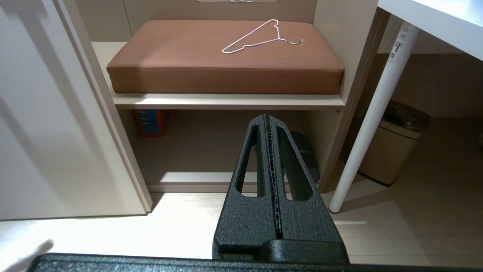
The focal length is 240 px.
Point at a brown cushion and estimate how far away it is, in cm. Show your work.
Position in the image: (171, 61)
Edge pixels: (115, 56), (336, 57)
Size in the image = √((336 - 115)² + (57 - 56)²) = 221 px
Physical size ≈ 65.6 cm
Distance = focal length · physical size / size in the image = 240 · 65.6 / 221 = 71.2 cm
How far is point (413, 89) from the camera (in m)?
1.245
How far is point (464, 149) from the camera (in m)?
1.128
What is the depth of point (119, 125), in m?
0.663
